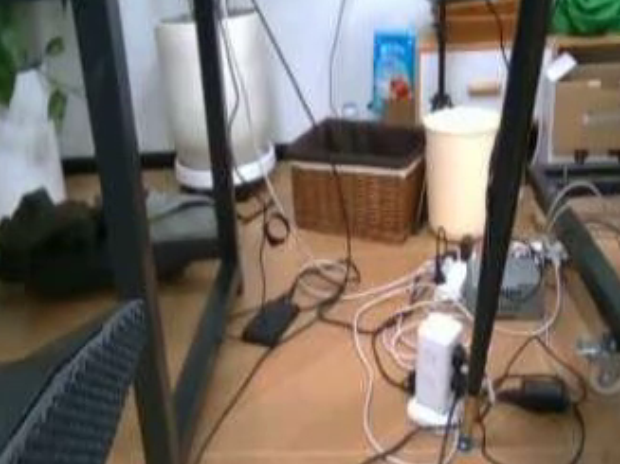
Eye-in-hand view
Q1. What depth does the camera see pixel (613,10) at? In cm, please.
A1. 209

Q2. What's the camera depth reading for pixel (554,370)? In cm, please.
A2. 132

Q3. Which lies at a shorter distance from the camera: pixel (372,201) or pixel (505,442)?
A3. pixel (505,442)

